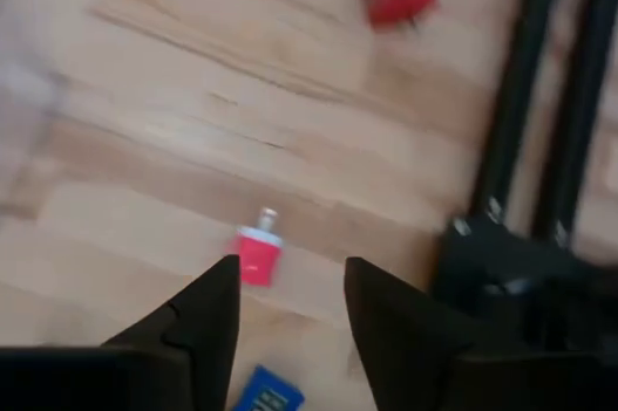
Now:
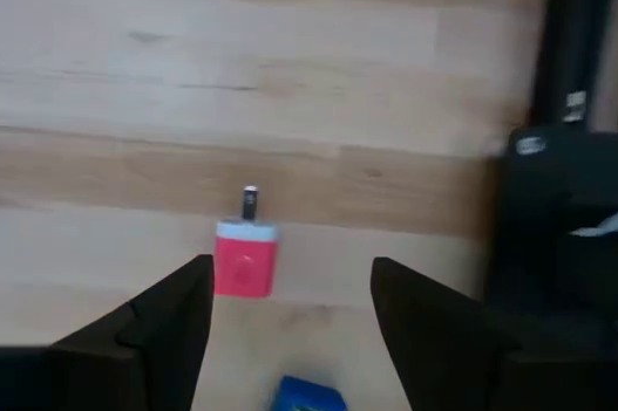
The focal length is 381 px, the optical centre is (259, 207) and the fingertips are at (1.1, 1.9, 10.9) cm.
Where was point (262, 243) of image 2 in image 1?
[271, 245]
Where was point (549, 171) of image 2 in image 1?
[474, 249]
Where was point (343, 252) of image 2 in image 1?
[322, 277]
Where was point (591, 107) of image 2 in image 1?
[505, 216]
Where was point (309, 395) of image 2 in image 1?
[275, 383]
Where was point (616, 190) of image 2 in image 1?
[516, 272]
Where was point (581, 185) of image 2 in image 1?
[494, 264]
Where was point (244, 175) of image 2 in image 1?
[263, 202]
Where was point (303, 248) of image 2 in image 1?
[295, 267]
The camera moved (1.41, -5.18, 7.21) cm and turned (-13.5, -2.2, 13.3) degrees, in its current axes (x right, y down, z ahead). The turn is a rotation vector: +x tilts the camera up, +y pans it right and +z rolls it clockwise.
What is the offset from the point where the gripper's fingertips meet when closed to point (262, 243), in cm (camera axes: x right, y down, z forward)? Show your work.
Same point in image 1: (271, 245)
Lens distortion: small
With the camera's turn undone = (271, 245) rotated by (13.5, 2.2, -13.3) degrees = (284, 150)
Parallax in y = 150 − 243 = -93 px
Pixels from centre = 150 − 207 = -57 px
Depth = (focal length × move down − pixels from centre × move ahead) ÷ parallax = (381 × (-5.18) − (-57) × 7.21) ÷ (-93) = (-1973.58 − (-410.97)) ÷ (-93) = -1562.61 ÷ (-93) = 16.8 cm
Right of the camera = (x − centre x) × depth ÷ focal length = (262 − 259) × 16.8 ÷ 381 = 0.1 cm
Down from the camera = (y − centre y) × depth ÷ focal length = (243 − 207) × 16.8 ÷ 381 = 1.6 cm
Offset = (right, down, depth) − fingertips = (0.1, 1.6, 16.8) − (1.1, 1.9, 10.9) = (-1.0, -0.3, 5.9) cm
Would the fingertips close on that exact spot? no
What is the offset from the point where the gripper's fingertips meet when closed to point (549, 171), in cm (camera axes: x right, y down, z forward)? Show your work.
Same point in image 1: (474, 249)
Lens distortion: small
With the camera's turn undone = (474, 249) rotated by (13.5, 2.2, -13.3) degrees = (491, 105)
Parallax in y = 105 − 171 = -66 px
Pixels from centre = 105 − 207 = -102 px
Depth = (focal length × move down − pixels from centre × move ahead) ÷ parallax = (381 × (-5.18) − (-102) × 7.21) ÷ (-66) = (-1973.58 − (-735.42)) ÷ (-66) = -1238.16 ÷ (-66) = 18.8 cm
Right of the camera ≈ 14.5 cm
Down from the camera ≈ -1.8 cm
Offset = (right, down, depth) − fingertips = (14.5, -1.8, 18.8) − (1.1, 1.9, 10.9) = (13.4, -3.7, 7.9) cm
Would the fingertips close on that exact spot? no
